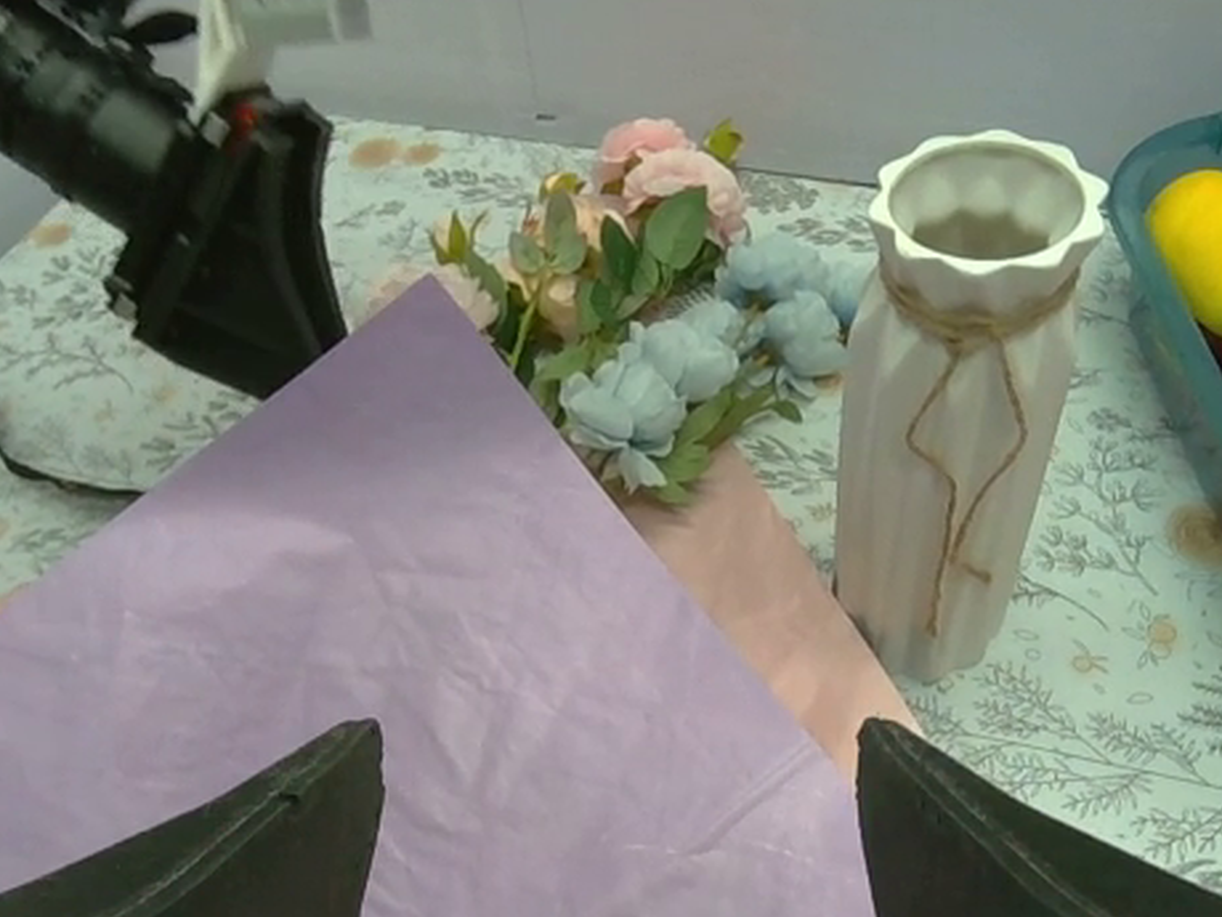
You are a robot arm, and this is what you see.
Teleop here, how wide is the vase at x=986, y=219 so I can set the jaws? Maybe 74mm.
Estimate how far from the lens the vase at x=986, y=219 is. Around 351mm.
